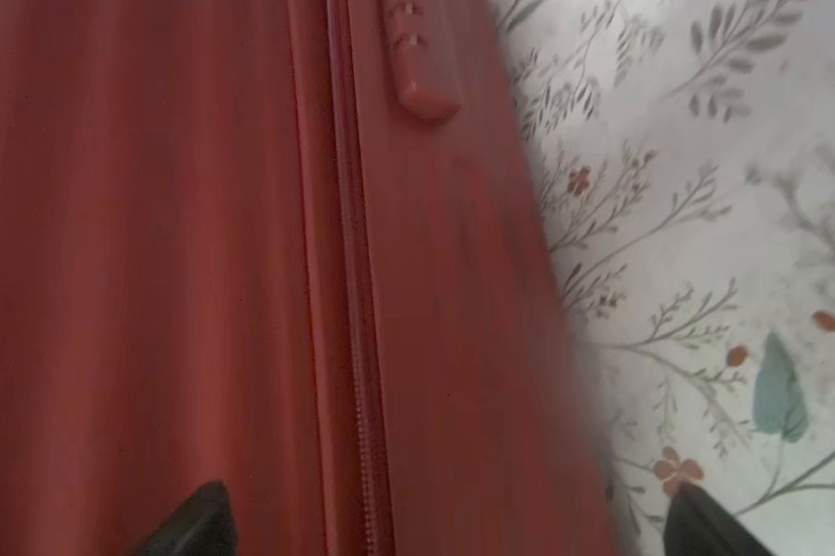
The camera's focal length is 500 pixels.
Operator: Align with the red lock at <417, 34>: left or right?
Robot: Left.
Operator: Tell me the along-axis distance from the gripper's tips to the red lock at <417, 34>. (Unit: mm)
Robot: ~145 millimetres.
